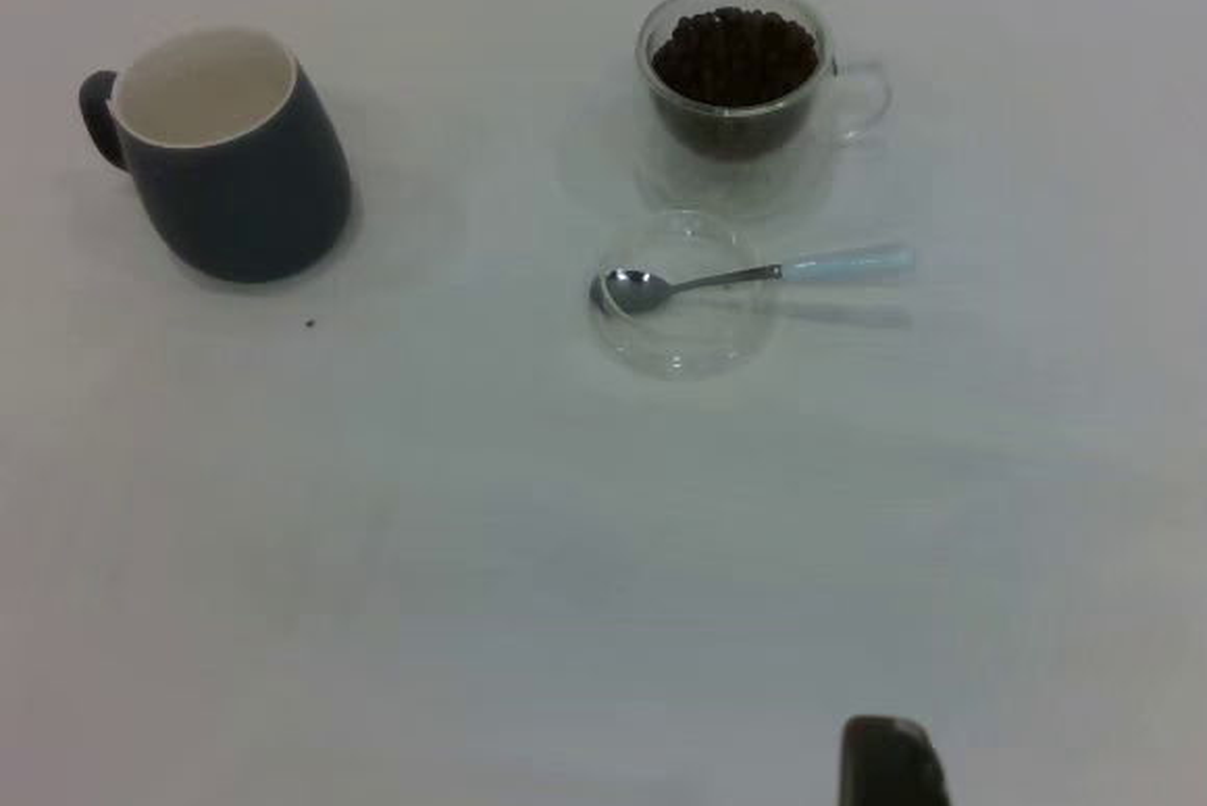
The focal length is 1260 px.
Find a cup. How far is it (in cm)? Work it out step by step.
Location: (227, 157)
Opposite edges: (142, 201), (323, 110)
Span in pixels = √((323 - 142)² + (201 - 110)²) = 203 px
Physical span ≈ 9.0 cm
Depth = focal length · physical span / span in pixels = 1260 · 9.0 / 203 = 55.9 cm
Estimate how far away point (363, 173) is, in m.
0.646
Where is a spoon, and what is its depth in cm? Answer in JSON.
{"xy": [750, 278], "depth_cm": 59.9}
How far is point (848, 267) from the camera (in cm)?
60.1
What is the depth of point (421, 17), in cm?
70.8
